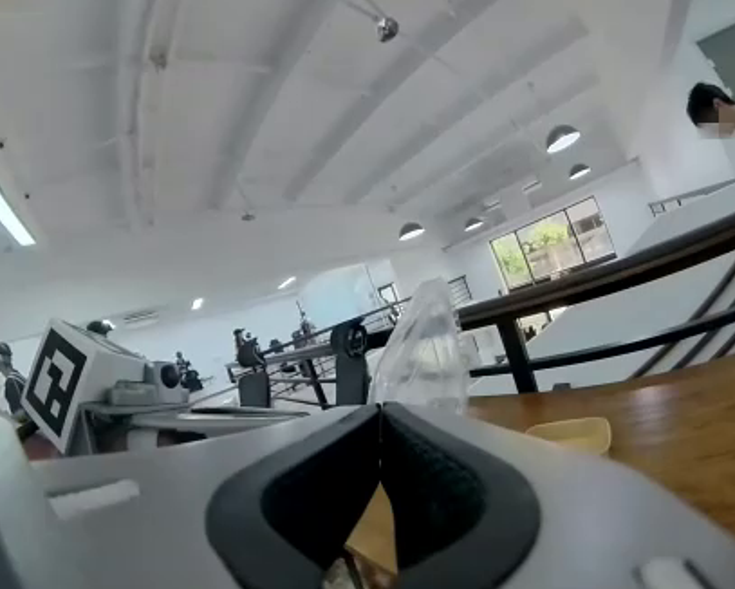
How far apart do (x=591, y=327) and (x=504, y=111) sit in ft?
14.159

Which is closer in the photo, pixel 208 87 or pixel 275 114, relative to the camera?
pixel 208 87

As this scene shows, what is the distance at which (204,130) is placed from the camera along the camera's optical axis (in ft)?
9.372

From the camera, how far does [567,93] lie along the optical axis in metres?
3.521

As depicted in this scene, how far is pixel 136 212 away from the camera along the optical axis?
3.374m

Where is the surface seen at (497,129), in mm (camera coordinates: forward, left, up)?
(4478, -2529, 3236)

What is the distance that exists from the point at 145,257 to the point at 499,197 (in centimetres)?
763.1

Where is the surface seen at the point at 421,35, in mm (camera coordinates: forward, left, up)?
(2399, -592, 3045)

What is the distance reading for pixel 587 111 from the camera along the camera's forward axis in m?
3.819

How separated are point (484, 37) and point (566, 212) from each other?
485.1 cm

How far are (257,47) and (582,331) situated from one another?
3873 mm

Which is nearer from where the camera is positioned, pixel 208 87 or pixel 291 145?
pixel 208 87

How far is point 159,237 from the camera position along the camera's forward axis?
422.5cm

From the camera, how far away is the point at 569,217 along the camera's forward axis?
561.7 centimetres

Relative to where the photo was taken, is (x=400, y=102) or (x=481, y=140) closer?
(x=400, y=102)

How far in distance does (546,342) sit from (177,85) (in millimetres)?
4240

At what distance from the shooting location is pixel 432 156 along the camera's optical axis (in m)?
4.993

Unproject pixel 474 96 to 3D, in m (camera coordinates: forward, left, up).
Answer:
(3.660, -1.724, 3.252)

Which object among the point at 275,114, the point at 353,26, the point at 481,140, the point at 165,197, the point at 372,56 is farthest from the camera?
the point at 481,140

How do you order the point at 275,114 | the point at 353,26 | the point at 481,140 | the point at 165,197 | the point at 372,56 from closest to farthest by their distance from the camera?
the point at 353,26 < the point at 372,56 < the point at 275,114 < the point at 165,197 < the point at 481,140

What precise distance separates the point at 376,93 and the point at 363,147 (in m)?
1.193

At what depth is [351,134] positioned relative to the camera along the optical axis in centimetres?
376.7

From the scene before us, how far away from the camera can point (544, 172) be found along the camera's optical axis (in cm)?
537.8
